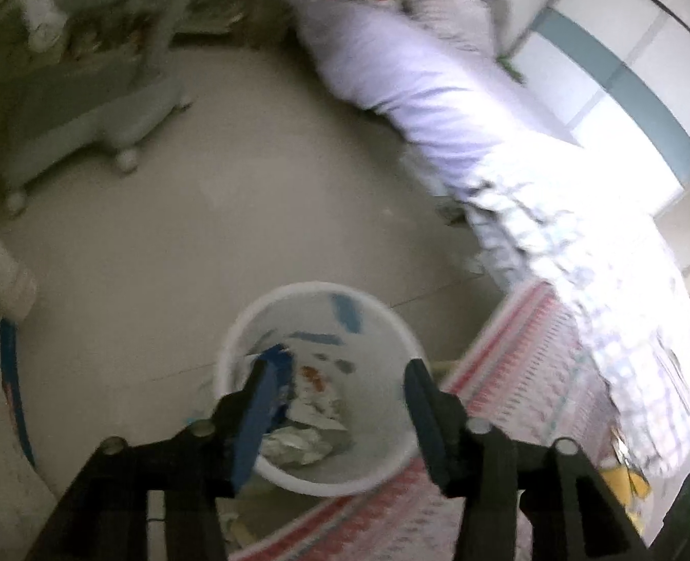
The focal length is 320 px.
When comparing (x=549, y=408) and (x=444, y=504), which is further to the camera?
(x=549, y=408)

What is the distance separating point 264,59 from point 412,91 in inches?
35.41

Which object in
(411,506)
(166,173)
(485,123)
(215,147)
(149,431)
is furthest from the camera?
(215,147)

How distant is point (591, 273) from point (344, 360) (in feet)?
1.296

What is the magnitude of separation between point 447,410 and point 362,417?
0.941ft

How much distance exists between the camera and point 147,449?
63 millimetres

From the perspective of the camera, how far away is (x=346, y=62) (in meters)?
0.782

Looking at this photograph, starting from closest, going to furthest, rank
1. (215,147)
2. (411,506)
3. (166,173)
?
(411,506)
(166,173)
(215,147)

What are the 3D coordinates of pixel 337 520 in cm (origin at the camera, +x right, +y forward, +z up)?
(-0.6, 19.9, -19.2)

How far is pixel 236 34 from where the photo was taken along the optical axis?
1.032 meters

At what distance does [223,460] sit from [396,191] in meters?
0.933

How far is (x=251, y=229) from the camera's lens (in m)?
0.657

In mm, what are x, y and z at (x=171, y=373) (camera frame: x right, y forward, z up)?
(-290, 454, -154)

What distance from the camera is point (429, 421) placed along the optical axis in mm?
83

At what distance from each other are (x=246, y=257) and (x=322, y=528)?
524mm

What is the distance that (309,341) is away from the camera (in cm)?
34.6

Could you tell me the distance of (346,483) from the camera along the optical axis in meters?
0.213

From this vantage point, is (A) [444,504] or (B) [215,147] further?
(B) [215,147]

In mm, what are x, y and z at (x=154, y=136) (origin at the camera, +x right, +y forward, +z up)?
(-517, 684, 396)

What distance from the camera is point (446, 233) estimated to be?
91.9cm

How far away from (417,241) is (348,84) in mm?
507

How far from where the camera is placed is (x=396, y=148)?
3.472ft

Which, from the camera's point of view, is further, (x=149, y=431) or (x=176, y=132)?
(x=176, y=132)
